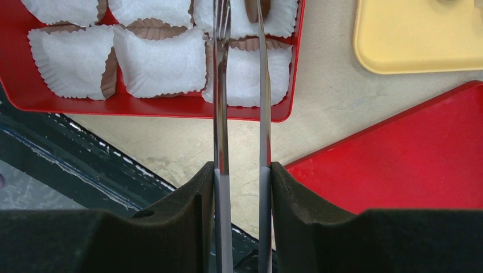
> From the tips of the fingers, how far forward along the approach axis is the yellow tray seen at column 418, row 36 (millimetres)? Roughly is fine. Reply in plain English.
About 136 millimeters, forward only.
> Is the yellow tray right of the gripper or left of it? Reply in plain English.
Pretty sure it's right.
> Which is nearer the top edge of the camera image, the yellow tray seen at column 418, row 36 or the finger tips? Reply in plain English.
The yellow tray seen at column 418, row 36 is nearer the top of the camera image than the finger tips.
